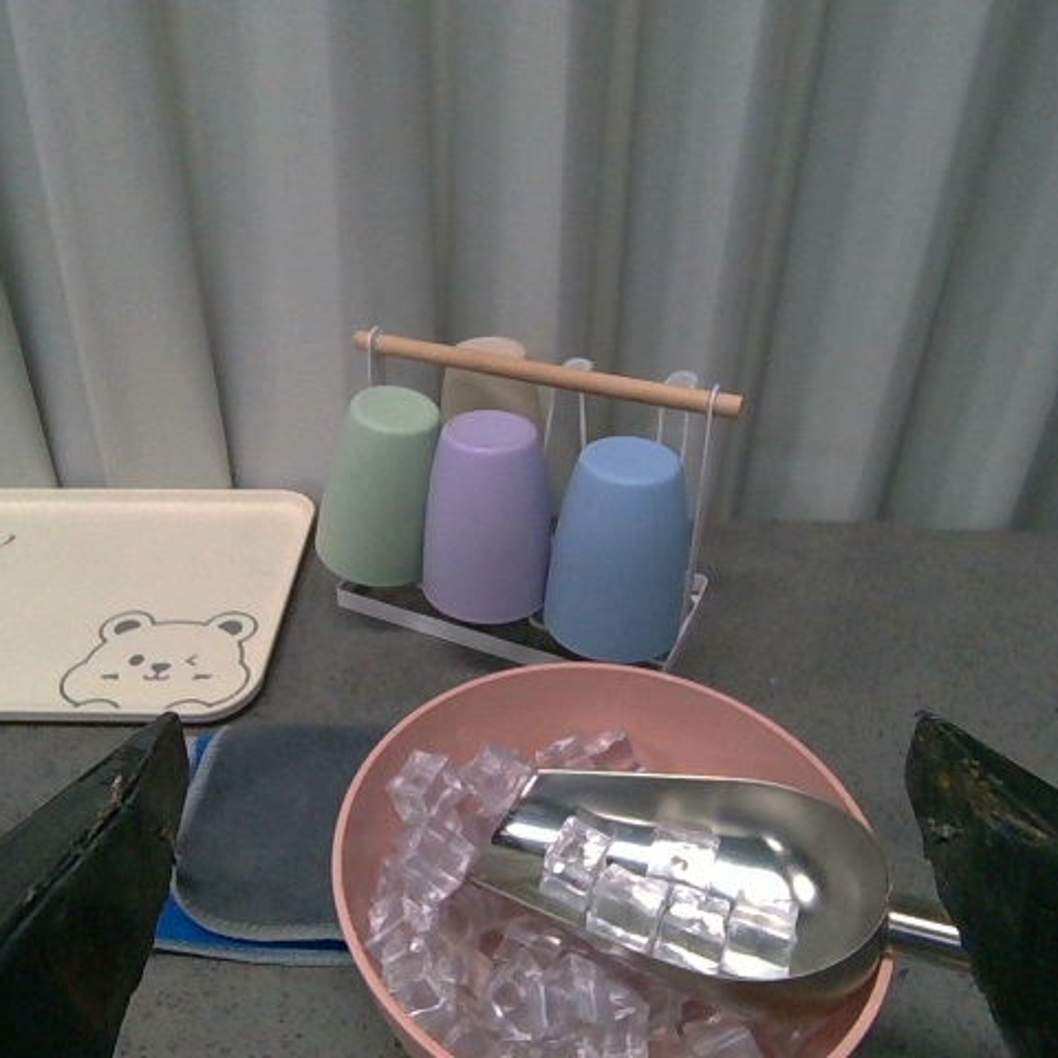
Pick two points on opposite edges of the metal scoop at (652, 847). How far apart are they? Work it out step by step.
Physical size ≈ 13.8 cm
Opposite edges: (527, 789), (880, 954)
Size in the image = √((880 - 527)² + (954 - 789)²) = 390 px
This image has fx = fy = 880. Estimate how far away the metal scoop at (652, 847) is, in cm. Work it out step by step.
Distance = focal length · physical size / size in the image = 880 · 13.8 / 390 = 31.1 cm
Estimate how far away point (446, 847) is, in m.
0.349
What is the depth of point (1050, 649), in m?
0.578
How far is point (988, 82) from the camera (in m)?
0.570
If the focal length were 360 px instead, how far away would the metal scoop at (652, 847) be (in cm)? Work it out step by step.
Distance = focal length · physical size / size in the image = 360 · 13.8 / 390 = 12.7 cm
